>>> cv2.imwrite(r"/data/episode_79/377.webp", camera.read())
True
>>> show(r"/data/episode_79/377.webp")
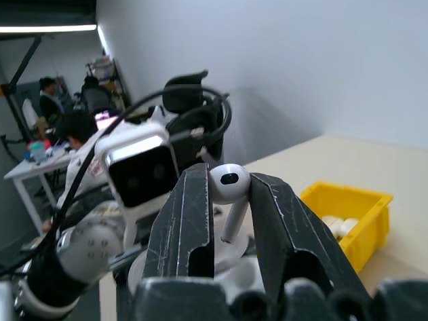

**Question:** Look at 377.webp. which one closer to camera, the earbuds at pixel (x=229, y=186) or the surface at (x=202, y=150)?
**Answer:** The earbuds at pixel (x=229, y=186).

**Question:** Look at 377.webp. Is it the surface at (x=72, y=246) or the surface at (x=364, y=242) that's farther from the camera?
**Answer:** The surface at (x=364, y=242).

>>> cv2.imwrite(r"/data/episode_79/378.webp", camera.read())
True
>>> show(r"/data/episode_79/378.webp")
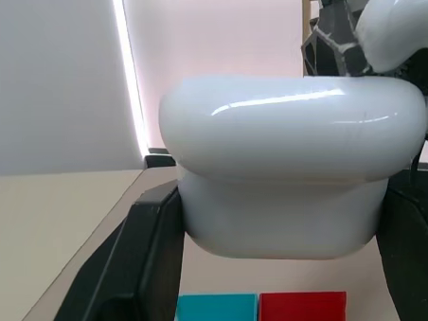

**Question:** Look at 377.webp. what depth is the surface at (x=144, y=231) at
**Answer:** 8.4 inches.

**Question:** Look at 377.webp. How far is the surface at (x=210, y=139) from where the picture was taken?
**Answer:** 8.0 inches.

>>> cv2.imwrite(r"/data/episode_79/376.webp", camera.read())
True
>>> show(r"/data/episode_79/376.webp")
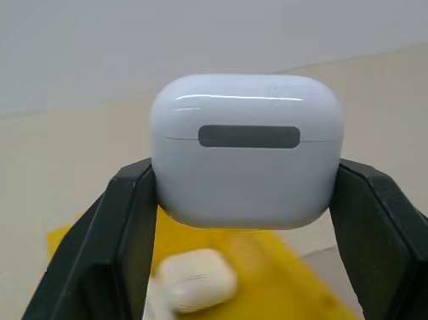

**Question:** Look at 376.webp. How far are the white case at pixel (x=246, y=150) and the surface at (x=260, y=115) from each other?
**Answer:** 0.4 inches.

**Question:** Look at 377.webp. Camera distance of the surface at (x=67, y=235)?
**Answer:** 10.0 inches.

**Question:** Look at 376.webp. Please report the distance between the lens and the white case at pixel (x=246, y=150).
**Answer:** 3.2 inches.

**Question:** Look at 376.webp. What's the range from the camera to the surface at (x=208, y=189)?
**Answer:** 3.4 inches.

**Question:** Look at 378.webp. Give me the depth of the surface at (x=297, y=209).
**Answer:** 3.3 inches.

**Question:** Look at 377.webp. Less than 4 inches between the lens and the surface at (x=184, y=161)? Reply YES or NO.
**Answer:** NO.

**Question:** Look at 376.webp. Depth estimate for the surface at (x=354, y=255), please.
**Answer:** 3.1 inches.

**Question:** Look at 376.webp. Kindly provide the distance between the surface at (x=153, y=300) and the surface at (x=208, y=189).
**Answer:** 6.4 inches.

